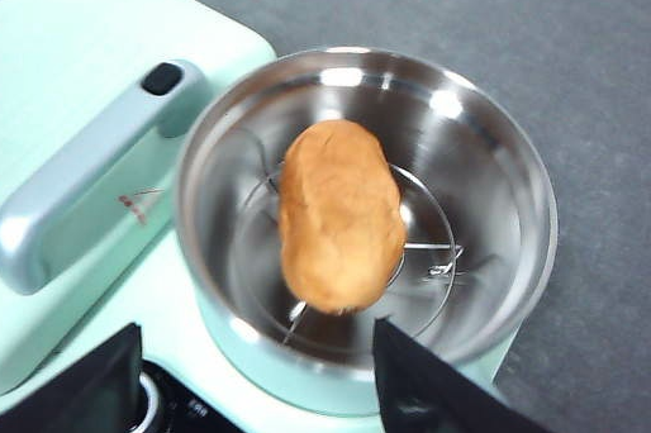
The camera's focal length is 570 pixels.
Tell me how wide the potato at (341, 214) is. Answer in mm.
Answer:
56 mm
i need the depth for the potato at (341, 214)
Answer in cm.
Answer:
23.4 cm
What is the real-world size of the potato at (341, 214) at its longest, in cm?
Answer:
8.8 cm
